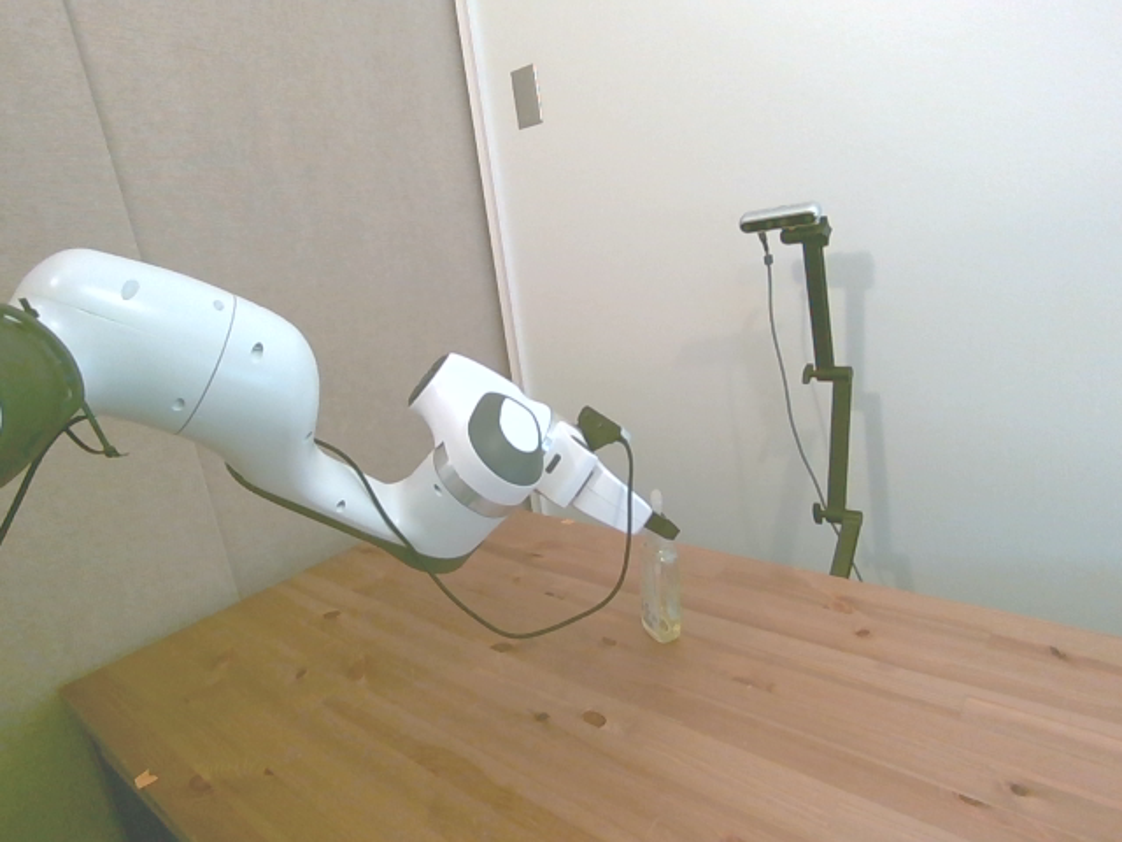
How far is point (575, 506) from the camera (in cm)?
69.1
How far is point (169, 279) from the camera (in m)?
0.448
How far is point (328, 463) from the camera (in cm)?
60.6
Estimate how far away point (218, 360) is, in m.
0.452
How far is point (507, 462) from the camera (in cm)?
60.4
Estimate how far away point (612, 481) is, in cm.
68.6
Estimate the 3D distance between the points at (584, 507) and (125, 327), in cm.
41.9
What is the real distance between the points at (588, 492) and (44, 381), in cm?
45.0
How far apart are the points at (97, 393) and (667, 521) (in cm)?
57.7
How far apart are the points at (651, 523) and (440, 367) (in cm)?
30.7
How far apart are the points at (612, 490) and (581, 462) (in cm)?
4.3
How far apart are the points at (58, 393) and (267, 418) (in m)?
0.126
